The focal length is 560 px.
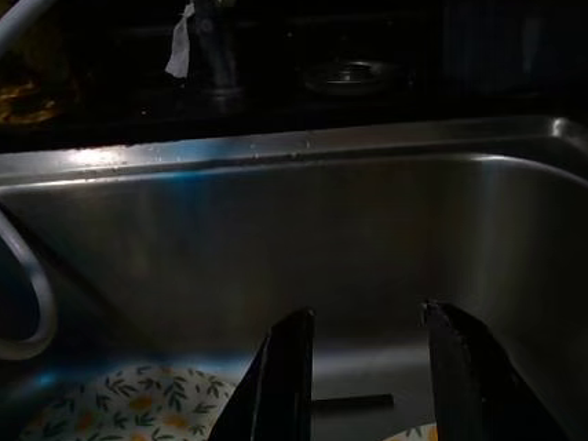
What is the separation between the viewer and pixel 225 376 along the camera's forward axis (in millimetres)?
457

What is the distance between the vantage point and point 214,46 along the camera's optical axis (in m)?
0.403

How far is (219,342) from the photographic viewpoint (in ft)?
1.502

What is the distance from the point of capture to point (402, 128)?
0.404 m

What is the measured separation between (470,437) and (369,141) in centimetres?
34.1

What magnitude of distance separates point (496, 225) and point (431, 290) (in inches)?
2.86

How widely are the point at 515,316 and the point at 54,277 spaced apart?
0.353 m

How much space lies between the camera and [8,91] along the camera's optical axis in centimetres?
41.4

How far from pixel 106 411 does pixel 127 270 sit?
109 mm

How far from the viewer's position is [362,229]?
16.21 inches

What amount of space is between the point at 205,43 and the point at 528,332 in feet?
1.043

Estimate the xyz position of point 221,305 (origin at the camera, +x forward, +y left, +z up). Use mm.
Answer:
(443, 57, -66)

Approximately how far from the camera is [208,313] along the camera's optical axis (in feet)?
1.464

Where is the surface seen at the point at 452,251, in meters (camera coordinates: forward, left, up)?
(0.415, -0.121, -0.023)

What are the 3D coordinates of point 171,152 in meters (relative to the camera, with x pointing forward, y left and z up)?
(0.413, 0.088, 0.050)

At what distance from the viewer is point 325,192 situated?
1.323 feet

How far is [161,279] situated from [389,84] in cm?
23.1

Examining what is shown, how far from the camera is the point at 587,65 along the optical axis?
40.5 cm
